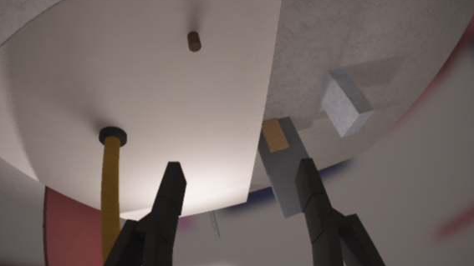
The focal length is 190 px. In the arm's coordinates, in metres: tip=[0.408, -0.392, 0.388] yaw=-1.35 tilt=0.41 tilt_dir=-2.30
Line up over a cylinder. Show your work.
Cylinder: at (194, 41)
Where the gripper would land: (194, 10)
Gap right in the picture ≈ -0.010 m
Gap up in the picture ≈ -0.042 m
Picture right, in the arm's axes = (cos(yaw), sin(yaw)) = (cos(-1.35), sin(-1.35)) = (0.219, -0.976)
Picture up, in the arm's axes = (-sin(yaw), cos(yaw)) = (0.976, 0.219)
Move = gap right · picture right + gap up · picture up = -0.010 · (0.219, -0.976) + (-0.042) · (0.976, 0.219) = (-0.043, 0.001) m
Target = tip + move = (0.408, -0.392) + (-0.043, 0.001) = (0.365, -0.391) m
Distance to move = √((-0.043)² + 0.001²) = 0.043 m
Lined up to begin with (within 0.02 m)? 0.043 ≥ 0.02, so no
